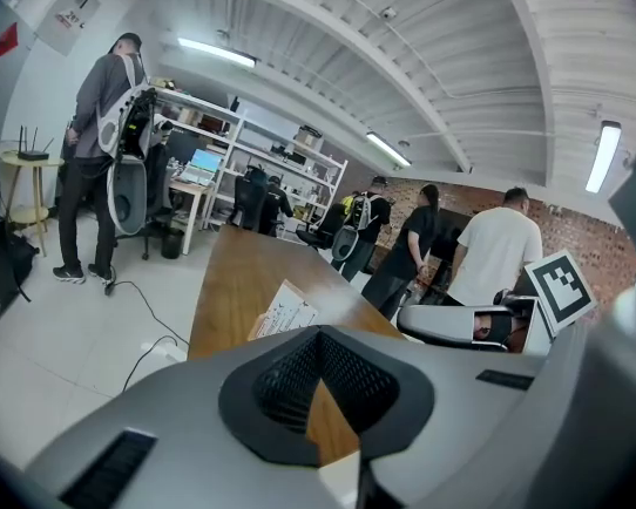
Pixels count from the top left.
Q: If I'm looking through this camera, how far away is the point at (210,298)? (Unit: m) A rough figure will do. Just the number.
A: 0.37
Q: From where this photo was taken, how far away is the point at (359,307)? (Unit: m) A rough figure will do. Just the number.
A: 0.64
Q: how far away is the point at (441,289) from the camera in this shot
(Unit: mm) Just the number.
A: 2393
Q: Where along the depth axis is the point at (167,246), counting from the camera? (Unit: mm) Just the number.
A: 1382
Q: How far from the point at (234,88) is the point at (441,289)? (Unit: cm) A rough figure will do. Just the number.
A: 481
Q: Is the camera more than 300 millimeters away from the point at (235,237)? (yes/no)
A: Yes
